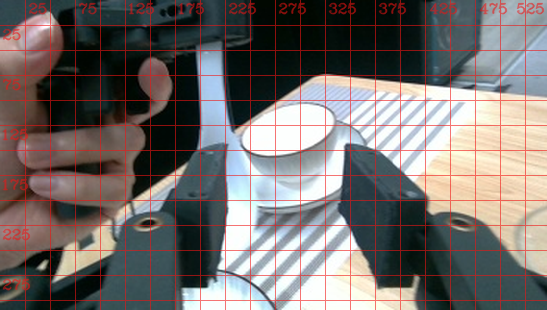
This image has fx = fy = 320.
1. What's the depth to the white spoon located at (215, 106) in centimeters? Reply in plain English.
Measured from the camera, the white spoon located at (215, 106) is 14.5 cm away.
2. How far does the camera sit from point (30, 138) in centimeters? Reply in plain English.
The depth of point (30, 138) is 14.7 cm.
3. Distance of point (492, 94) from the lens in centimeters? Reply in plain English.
From the viewpoint of this photo, point (492, 94) is 45.5 cm away.
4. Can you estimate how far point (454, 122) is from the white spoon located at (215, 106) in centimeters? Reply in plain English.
The 3D distance between the white spoon located at (215, 106) and point (454, 122) comes to 38.5 cm.
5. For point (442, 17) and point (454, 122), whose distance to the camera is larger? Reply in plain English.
Of point (442, 17) and point (454, 122), the one farther from the camera is point (442, 17).
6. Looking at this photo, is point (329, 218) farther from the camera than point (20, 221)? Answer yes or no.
yes
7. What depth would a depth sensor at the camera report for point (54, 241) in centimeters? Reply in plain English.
In this image, the depth of point (54, 241) is roughly 17.3 cm.
